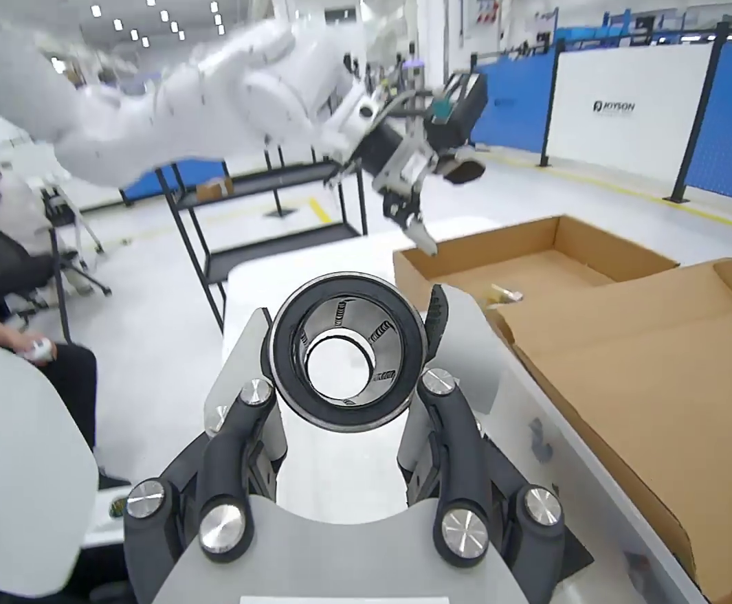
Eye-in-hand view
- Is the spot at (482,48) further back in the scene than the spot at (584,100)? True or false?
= True.
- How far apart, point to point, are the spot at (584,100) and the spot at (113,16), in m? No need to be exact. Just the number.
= 5.1
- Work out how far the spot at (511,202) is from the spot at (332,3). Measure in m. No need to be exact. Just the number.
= 4.1
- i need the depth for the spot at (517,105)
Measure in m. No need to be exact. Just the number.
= 3.4
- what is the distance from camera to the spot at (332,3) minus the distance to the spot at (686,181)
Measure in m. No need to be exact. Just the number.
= 2.4
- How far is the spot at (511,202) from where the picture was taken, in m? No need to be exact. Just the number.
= 2.6
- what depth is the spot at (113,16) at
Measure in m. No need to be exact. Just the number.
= 3.5
